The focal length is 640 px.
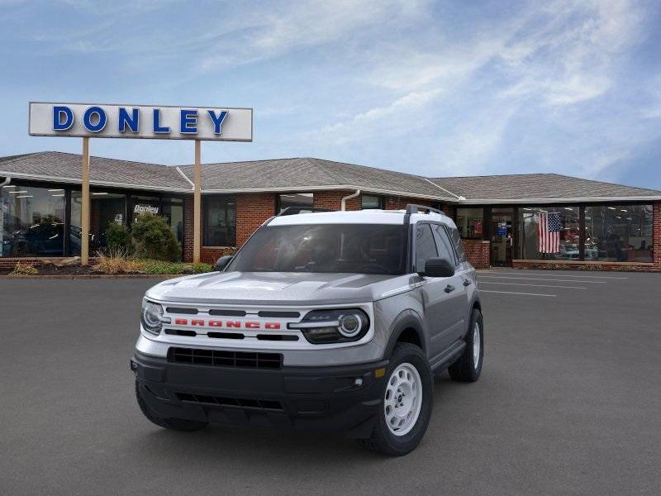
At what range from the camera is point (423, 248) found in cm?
577

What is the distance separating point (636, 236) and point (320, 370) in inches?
1101

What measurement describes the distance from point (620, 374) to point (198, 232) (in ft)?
60.4

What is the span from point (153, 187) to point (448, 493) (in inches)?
967

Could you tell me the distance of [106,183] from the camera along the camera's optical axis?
25.0 meters

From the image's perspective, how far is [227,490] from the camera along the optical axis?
3.95m

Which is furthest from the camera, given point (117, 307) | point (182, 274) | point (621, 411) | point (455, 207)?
point (455, 207)

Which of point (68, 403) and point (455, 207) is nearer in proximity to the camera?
point (68, 403)

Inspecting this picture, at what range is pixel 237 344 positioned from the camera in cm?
418

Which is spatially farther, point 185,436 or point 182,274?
point 182,274

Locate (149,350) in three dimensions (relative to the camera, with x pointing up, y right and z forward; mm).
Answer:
(-713, -1256, 4445)

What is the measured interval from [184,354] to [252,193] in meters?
23.4

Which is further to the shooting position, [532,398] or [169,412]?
[532,398]

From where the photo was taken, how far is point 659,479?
4.14m

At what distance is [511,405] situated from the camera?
19.5 ft

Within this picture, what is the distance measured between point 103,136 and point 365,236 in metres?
19.9

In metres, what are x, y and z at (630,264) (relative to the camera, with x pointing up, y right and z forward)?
(-0.71, 13.32, 28.45)

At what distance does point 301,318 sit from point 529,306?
36.3 feet

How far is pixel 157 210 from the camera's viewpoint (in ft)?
92.4

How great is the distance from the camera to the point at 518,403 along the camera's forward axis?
6.03 meters

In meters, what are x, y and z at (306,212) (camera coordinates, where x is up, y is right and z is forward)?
(0.37, -0.25, 6.64)

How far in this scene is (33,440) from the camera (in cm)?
493

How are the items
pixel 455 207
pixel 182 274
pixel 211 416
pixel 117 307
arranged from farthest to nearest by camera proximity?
pixel 455 207 > pixel 182 274 > pixel 117 307 > pixel 211 416
